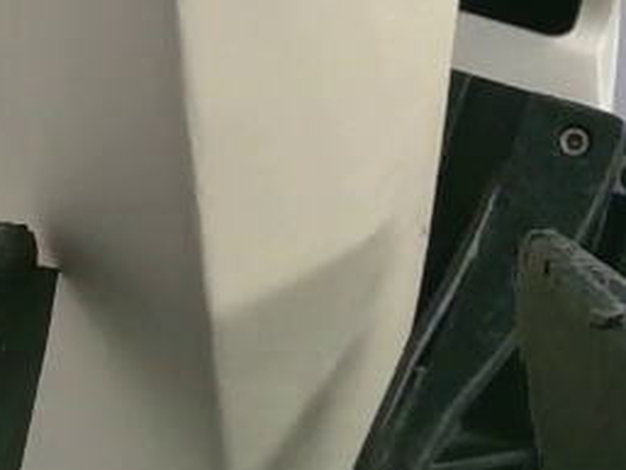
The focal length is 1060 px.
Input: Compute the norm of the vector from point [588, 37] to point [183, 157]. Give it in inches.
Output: 6.4
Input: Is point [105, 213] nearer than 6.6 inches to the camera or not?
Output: yes
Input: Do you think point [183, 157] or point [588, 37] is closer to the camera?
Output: point [183, 157]
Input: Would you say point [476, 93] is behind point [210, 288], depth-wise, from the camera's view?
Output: yes
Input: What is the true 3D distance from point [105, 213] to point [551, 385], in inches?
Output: 2.3
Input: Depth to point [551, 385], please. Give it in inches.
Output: 5.1
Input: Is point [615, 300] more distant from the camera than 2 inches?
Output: yes
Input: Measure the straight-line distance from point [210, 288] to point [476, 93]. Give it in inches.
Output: 4.9
